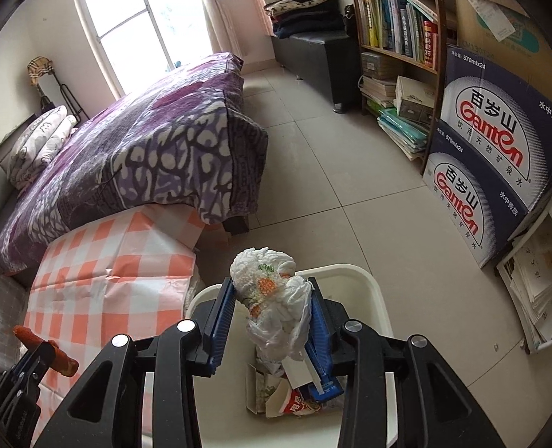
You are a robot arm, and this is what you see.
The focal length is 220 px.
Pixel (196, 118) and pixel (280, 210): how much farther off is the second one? By about 27.5 cm.
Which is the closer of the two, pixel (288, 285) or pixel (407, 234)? Pixel (288, 285) is the nearer one.
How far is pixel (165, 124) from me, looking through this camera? Maybe 39.8 cm.
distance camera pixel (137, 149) Close to 38.6 cm.
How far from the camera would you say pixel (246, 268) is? It's 10.5 cm away.
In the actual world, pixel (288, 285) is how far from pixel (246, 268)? 2.2 cm
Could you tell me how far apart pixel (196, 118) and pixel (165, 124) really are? Around 7.5 cm, point to point.
